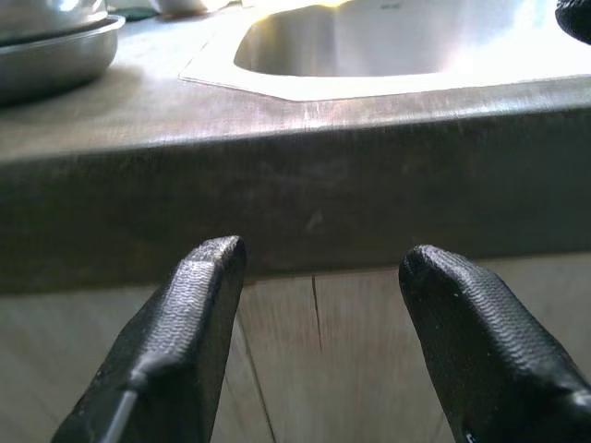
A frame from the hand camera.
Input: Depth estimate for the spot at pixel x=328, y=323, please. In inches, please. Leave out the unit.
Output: 9.2
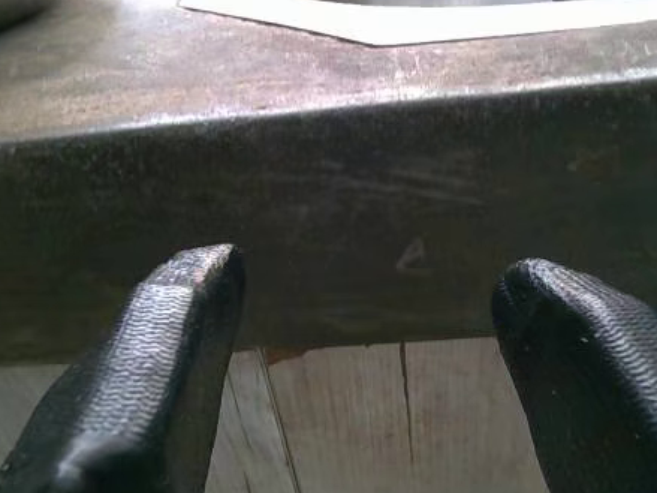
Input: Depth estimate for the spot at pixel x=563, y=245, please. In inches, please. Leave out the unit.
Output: 6.0
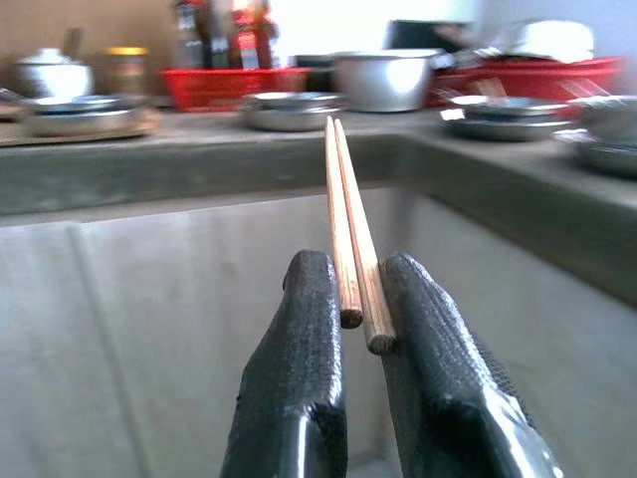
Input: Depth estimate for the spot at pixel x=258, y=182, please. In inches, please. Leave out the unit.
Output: 22.1
